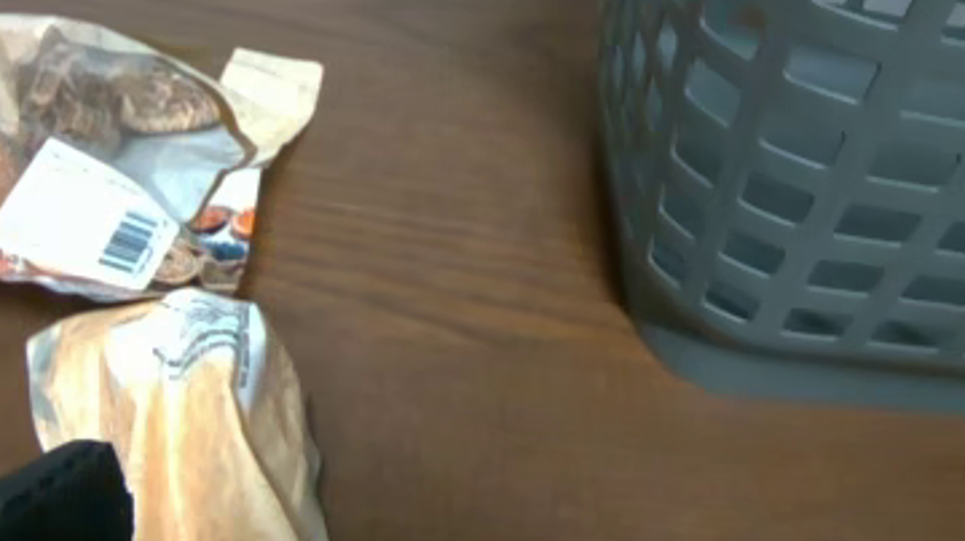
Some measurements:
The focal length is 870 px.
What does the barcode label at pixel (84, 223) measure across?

Maybe 4.9 centimeters.

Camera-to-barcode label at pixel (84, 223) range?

Close to 27.4 centimeters.

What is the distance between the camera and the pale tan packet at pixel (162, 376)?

The depth is 21.8 centimeters.

